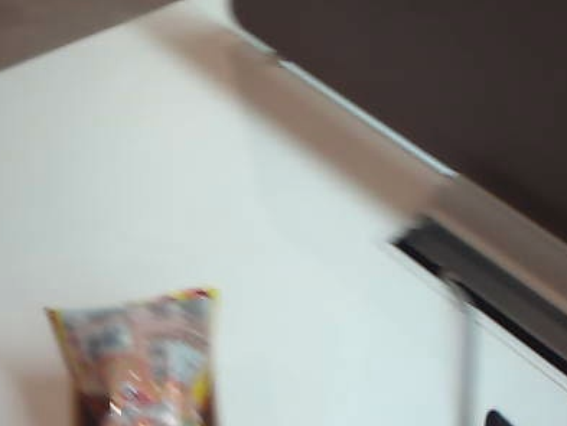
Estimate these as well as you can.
**Question:** What's the camera's distance to pixel x=286, y=159?
**Answer:** Approx. 80.6 cm.

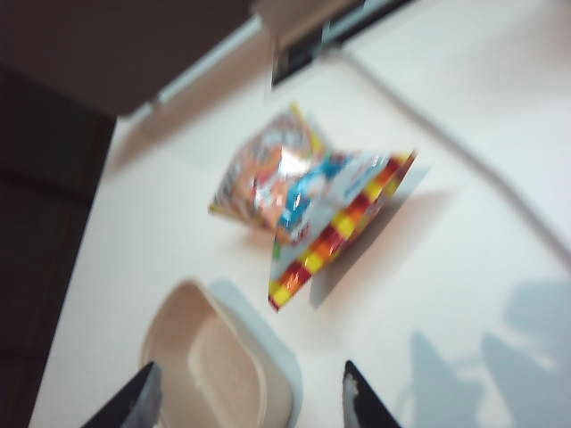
**Question:** What's the camera's distance to pixel x=361, y=53?
**Answer:** Approx. 42.0 cm.

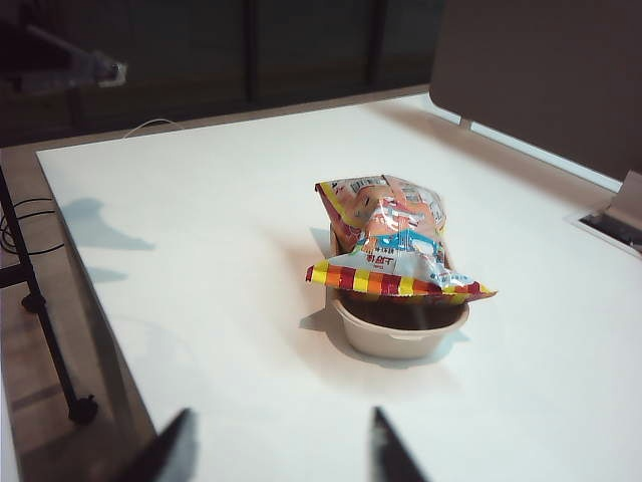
**Question:** What's the camera's distance to pixel x=71, y=175?
**Answer:** Approx. 61.2 cm.

